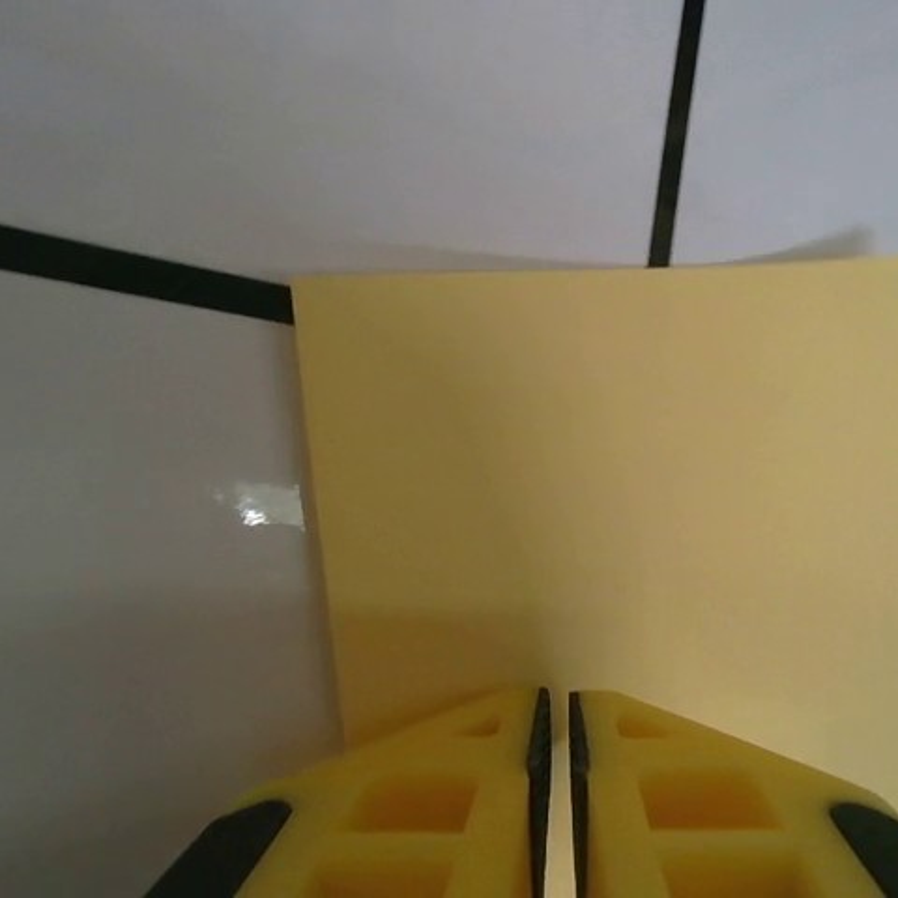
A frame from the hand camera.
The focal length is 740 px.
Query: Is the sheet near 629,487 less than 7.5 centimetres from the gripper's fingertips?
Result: Yes.
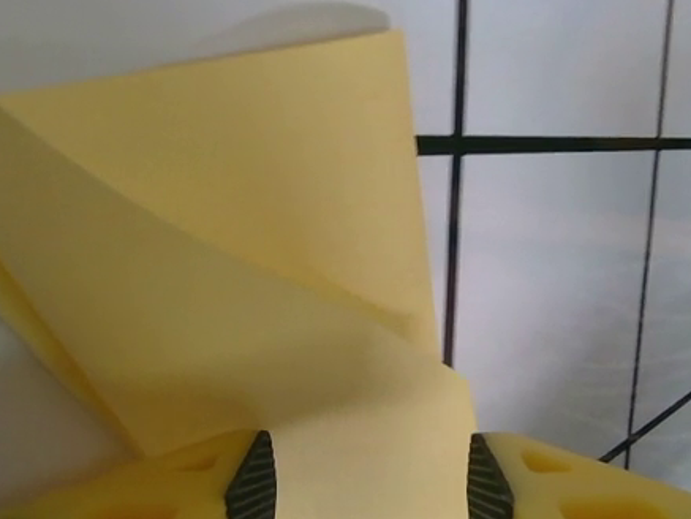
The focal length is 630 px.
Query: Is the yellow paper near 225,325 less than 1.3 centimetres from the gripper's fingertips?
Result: No.
